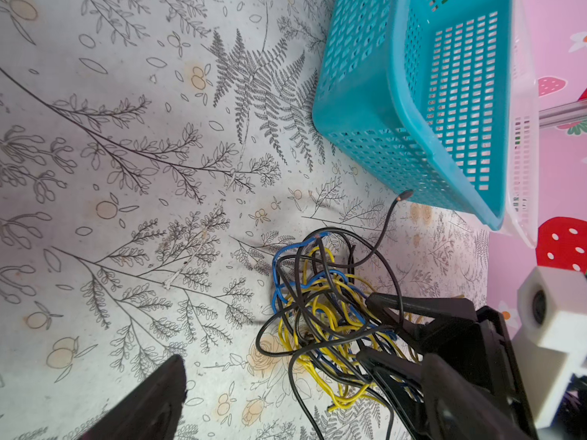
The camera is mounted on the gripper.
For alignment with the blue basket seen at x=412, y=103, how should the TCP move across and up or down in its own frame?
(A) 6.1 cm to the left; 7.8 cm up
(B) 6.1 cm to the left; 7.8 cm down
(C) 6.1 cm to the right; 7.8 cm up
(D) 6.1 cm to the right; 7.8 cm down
C
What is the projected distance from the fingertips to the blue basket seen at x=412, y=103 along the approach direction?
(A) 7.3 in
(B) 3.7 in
B
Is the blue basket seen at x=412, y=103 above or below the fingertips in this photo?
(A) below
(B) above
B
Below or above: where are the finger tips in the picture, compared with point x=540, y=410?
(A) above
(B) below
A
